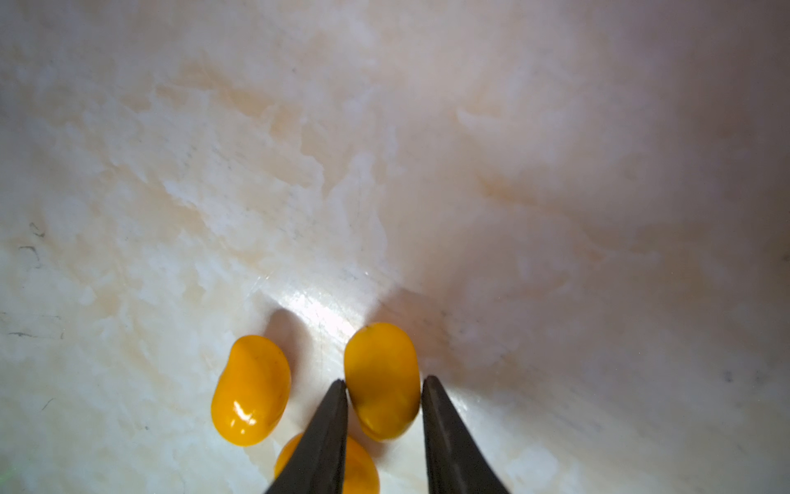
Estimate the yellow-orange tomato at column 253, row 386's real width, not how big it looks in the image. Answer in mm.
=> 26 millimetres
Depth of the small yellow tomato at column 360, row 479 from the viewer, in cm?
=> 9.8 centimetres
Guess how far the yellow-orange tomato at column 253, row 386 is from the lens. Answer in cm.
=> 9.9 centimetres
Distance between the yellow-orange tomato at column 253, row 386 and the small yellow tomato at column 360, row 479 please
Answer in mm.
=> 49 millimetres
